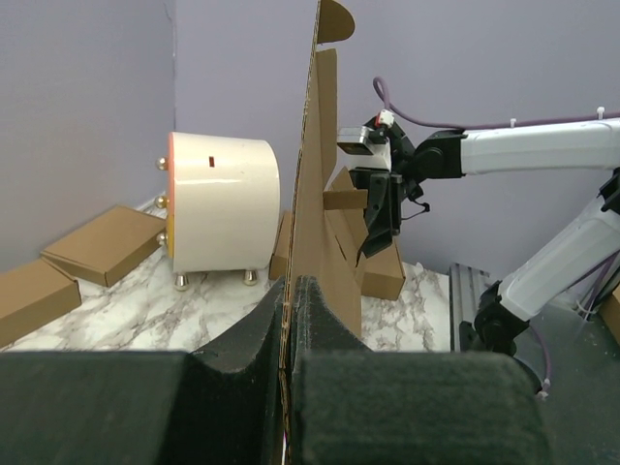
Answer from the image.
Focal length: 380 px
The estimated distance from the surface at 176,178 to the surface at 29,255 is 32.8 centimetres.
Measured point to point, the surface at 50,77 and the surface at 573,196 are 98.3 centimetres apart.
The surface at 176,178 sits 55.6 centimetres from the camera.
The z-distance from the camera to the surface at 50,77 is 59.4 centimetres.
